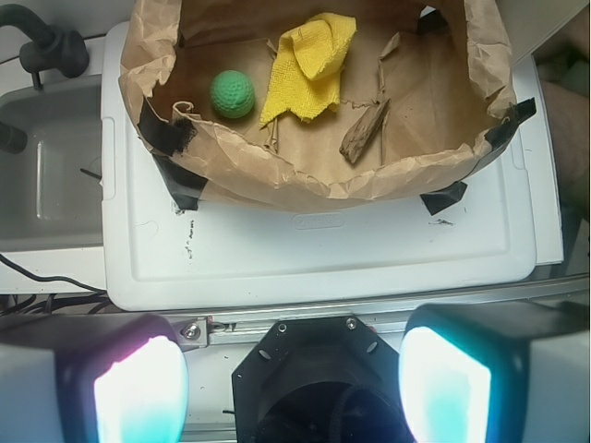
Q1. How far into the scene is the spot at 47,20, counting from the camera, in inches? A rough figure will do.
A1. Somewhere near 11 inches.

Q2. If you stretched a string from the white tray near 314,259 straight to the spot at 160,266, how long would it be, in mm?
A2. About 144 millimetres apart.

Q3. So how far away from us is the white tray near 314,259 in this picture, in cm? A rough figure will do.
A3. About 28 centimetres from the camera.

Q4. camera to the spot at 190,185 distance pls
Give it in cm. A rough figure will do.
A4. The spot at 190,185 sits about 20 centimetres away.

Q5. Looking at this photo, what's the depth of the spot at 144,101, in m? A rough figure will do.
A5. 0.16 metres or so.

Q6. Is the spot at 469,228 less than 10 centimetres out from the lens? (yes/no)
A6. no

